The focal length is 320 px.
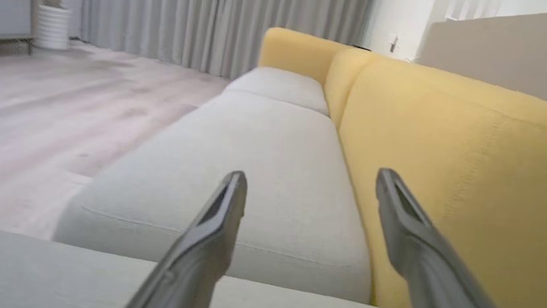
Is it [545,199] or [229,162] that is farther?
[229,162]

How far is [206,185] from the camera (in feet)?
2.11

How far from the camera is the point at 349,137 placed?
1.20 metres

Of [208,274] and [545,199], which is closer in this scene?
[208,274]

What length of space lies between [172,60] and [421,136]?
3527mm

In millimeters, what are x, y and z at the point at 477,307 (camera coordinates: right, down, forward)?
(39, 30, 58)

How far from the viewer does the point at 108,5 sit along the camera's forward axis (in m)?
3.53

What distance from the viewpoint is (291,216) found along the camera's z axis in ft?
2.02

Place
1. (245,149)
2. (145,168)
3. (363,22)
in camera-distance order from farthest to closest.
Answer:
(363,22) → (245,149) → (145,168)

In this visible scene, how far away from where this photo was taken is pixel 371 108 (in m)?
1.00

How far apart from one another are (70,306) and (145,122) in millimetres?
1653

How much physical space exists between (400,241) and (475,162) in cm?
43.6

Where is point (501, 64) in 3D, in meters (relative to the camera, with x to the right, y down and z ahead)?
(0.665, -0.263, 0.876)

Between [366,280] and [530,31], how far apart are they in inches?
30.43

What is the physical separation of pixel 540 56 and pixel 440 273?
3.075 feet

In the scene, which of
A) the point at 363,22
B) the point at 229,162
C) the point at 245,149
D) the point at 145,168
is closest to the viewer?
the point at 145,168

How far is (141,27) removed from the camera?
3.59m

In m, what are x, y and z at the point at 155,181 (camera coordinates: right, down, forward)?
(-0.220, 0.051, 0.634)

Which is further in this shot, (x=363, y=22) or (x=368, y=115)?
(x=363, y=22)

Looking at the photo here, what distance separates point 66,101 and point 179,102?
68.2 centimetres

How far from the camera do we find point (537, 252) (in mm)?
434

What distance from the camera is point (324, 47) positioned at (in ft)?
8.45

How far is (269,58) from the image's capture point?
8.879 ft
